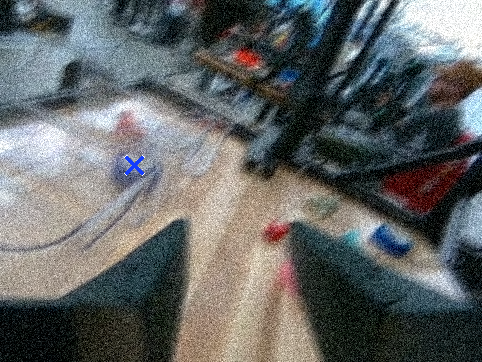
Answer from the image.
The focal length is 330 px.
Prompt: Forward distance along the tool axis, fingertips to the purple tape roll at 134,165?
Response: Roughly 11.8 in.

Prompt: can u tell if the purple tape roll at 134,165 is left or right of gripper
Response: Pretty sure it's left.

